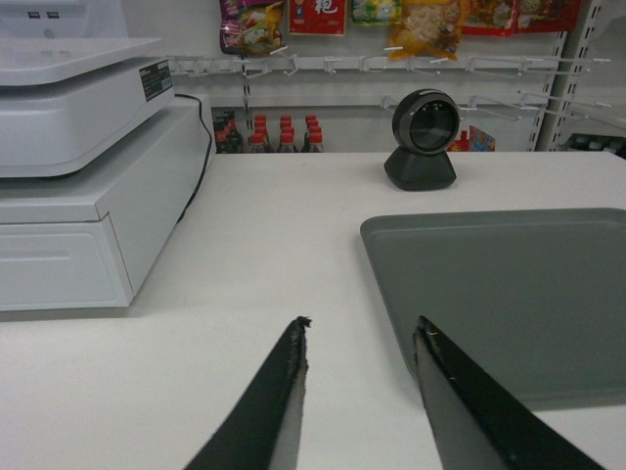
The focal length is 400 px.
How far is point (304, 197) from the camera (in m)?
0.571
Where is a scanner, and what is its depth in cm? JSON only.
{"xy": [424, 139], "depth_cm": 57.2}
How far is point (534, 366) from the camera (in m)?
0.296
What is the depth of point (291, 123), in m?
1.198
